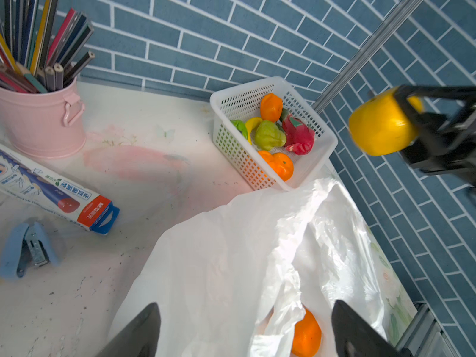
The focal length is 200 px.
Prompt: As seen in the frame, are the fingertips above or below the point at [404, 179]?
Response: below

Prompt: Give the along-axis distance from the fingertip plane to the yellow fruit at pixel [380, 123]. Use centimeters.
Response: roughly 17.8 centimeters

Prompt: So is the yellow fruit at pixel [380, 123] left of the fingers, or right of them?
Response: right

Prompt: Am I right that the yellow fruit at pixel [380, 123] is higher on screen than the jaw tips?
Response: yes

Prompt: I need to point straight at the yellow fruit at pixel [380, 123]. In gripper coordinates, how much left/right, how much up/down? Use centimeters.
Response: 15.7 centimeters right, then 4.9 centimeters up

